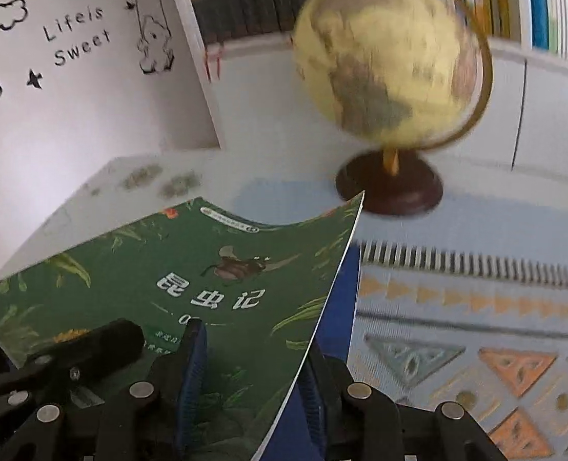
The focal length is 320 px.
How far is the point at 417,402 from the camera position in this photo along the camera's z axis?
0.619 feet

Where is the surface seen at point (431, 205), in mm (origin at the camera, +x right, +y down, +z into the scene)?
(174, -31, 342)

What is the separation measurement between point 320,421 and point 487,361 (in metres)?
0.208

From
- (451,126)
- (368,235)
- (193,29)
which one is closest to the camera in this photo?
(451,126)

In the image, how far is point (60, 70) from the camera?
108.8 centimetres

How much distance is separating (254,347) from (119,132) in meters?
1.786

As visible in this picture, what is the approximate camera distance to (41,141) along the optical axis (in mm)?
1086

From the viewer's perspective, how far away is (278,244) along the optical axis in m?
0.204

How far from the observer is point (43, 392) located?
0.066 meters

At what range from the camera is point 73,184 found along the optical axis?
1.311 meters

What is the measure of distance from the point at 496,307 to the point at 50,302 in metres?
0.332

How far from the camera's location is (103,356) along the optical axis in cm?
10.2

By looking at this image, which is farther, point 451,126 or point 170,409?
point 451,126

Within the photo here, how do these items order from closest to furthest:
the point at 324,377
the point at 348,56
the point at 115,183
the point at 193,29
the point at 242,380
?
the point at 324,377 → the point at 242,380 → the point at 348,56 → the point at 193,29 → the point at 115,183

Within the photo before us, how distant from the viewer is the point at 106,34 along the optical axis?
1287 mm

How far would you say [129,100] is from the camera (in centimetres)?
157.4

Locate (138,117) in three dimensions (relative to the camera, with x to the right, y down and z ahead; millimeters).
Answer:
(-852, -696, 1668)

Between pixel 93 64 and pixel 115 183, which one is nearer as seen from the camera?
pixel 115 183

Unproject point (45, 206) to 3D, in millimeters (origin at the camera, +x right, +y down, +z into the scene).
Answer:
(-1107, -133, 1171)

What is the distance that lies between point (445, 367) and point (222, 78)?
478mm

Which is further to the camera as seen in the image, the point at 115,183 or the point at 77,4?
the point at 77,4

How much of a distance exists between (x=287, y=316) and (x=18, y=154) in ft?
4.824

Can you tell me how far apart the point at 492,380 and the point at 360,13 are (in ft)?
0.984
